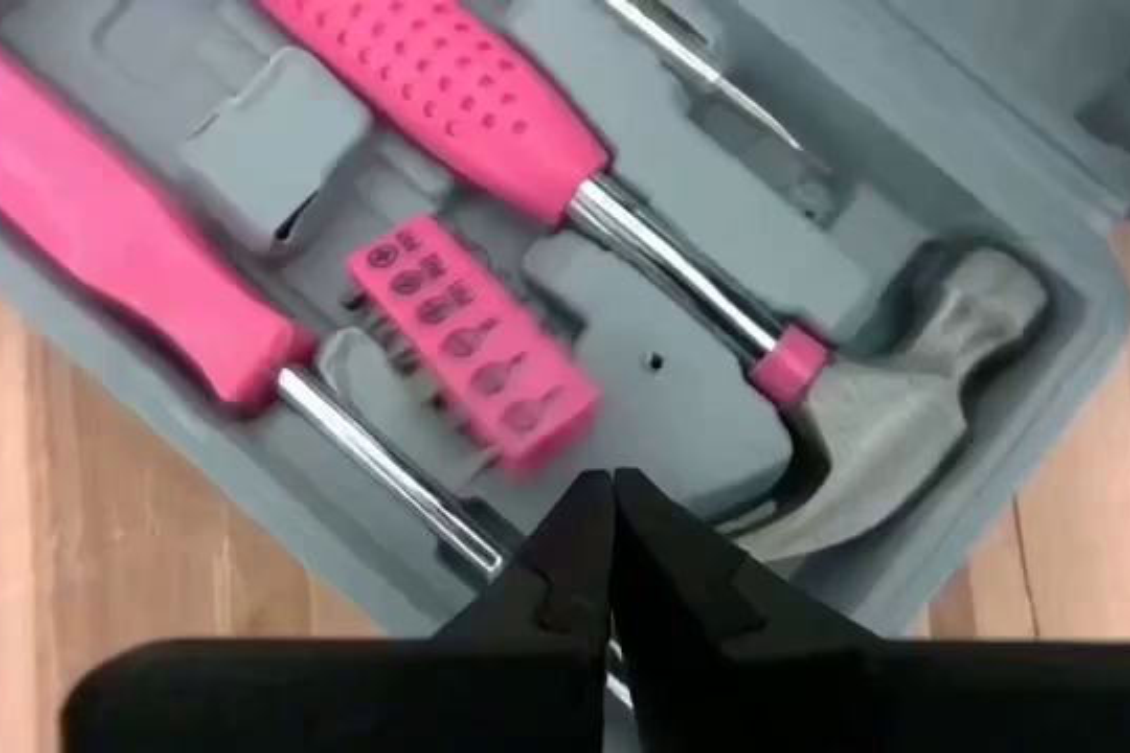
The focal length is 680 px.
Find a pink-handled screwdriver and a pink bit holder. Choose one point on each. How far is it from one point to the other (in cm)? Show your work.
Pink-handled screwdriver: pixel (455, 105), depth: about 11.2 cm
Pink bit holder: pixel (471, 352), depth: about 10.8 cm
Offset in the image plane: about 4.1 cm
Depth offset = 11.2 - 10.8 = 0.4 cm
Straight-line distance = sqrt(offset in the image plane^2 + depth offset^2) = sqrt(4.1^2 + 0.4^2) = 4.1 cm
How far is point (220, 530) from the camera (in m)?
0.129
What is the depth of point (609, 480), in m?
0.102
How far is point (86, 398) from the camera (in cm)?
13.0
